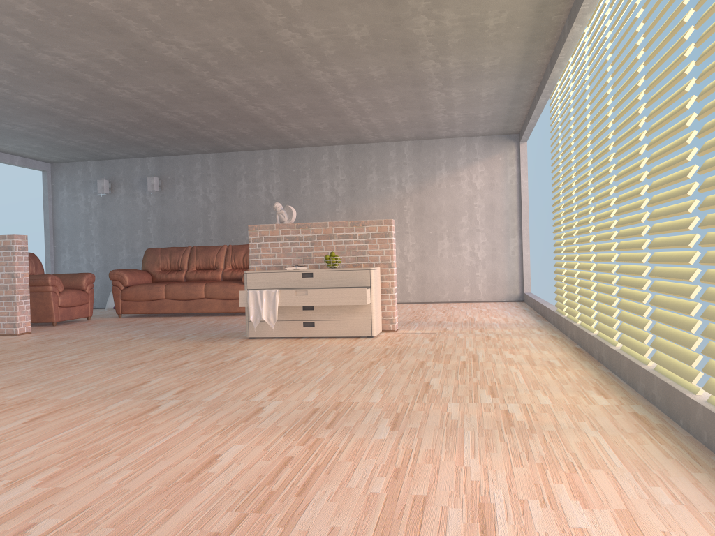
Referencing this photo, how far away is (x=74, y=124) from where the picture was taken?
7.68 metres

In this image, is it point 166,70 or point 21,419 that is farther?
point 166,70

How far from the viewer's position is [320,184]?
963 centimetres

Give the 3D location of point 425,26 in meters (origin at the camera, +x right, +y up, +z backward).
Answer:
(0.53, 1.86, -4.79)

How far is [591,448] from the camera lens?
2.16m

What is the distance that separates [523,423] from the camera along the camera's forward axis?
250 centimetres

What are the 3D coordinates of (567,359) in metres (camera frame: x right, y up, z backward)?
(1.36, -0.59, -4.01)

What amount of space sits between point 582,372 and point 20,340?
516cm

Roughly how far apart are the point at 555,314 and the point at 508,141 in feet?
13.3

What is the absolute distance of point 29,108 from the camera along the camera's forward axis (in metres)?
6.85

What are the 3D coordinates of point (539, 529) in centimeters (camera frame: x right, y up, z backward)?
(45, -65, -153)

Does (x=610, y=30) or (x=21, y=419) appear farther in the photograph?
(x=610, y=30)

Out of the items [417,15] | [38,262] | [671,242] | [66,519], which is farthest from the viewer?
[38,262]

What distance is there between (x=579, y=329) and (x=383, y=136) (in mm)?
5177

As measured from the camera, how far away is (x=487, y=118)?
800cm

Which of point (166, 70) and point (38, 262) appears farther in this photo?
point (38, 262)

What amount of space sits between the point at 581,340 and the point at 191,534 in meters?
3.54

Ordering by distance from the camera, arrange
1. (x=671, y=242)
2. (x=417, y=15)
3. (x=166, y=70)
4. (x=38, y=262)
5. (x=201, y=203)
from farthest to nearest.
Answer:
(x=201, y=203)
(x=38, y=262)
(x=166, y=70)
(x=417, y=15)
(x=671, y=242)

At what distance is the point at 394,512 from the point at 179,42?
4.40 metres

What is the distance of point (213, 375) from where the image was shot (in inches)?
150

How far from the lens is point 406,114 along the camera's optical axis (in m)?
7.64

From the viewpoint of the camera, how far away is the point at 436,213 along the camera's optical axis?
30.6ft

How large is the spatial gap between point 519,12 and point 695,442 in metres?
3.44
